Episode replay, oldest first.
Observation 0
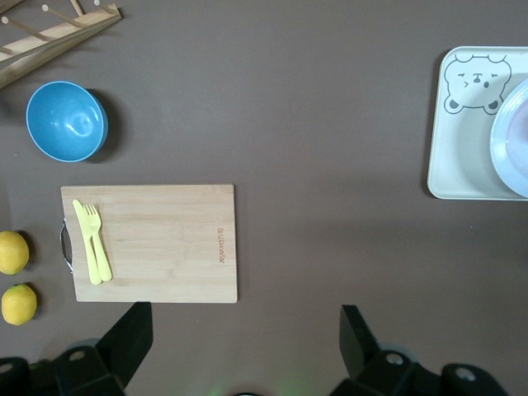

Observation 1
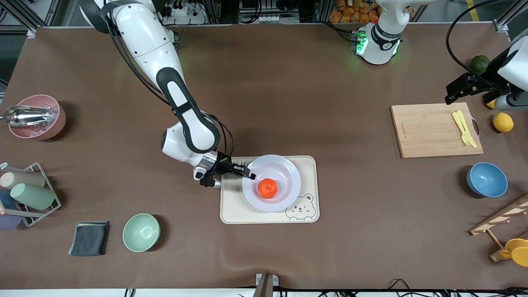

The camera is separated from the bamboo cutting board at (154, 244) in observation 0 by 62.1 cm.
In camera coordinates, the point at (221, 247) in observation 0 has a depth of 61.8 cm.
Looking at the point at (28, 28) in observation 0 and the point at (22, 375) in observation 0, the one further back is the point at (28, 28) in observation 0.
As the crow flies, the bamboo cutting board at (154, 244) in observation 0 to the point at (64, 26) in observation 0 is 40.4 cm.
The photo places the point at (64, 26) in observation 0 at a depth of 52.8 cm.
